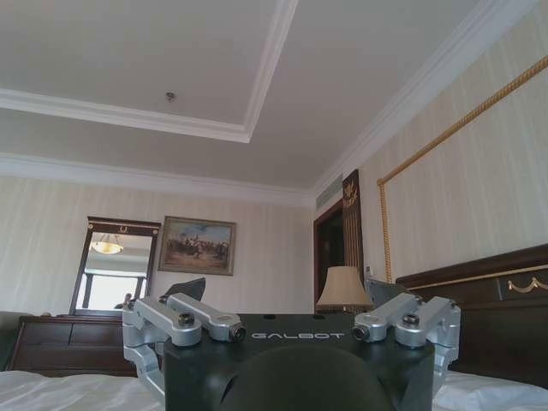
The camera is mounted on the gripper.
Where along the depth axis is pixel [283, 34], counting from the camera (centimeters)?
198.4 cm.

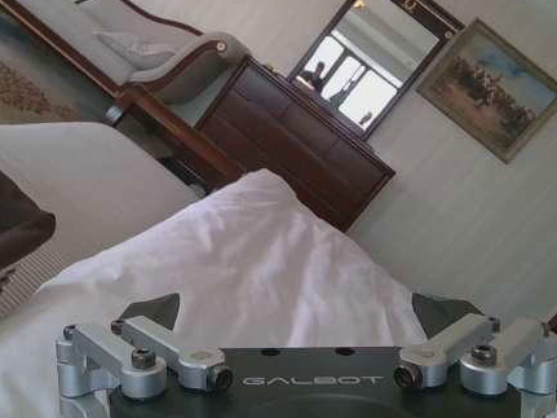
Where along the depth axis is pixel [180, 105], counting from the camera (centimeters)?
332.1 cm.

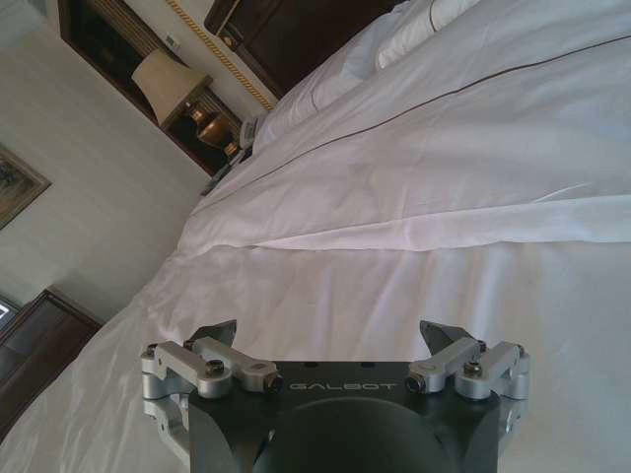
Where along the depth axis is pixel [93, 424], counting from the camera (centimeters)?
70.7 cm.

